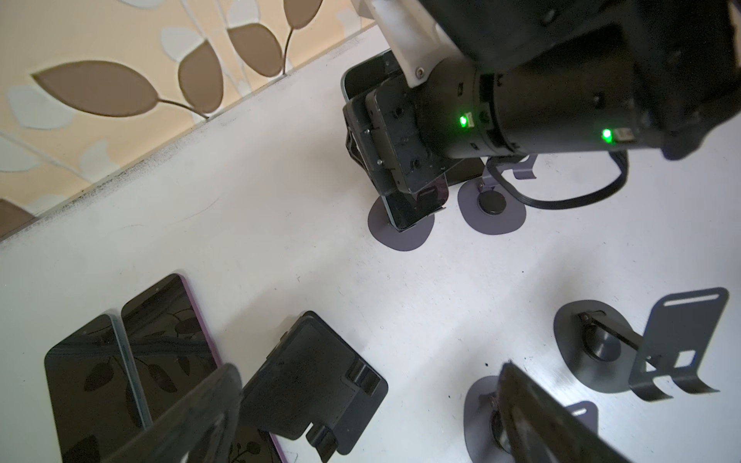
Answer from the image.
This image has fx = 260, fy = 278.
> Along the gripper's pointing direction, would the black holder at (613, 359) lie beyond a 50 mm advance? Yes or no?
Yes
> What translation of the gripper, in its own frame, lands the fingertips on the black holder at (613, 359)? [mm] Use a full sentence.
The hand-frame displacement from the fingertips to the black holder at (613, 359) is 241 mm to the right, 133 mm down and 111 mm forward.
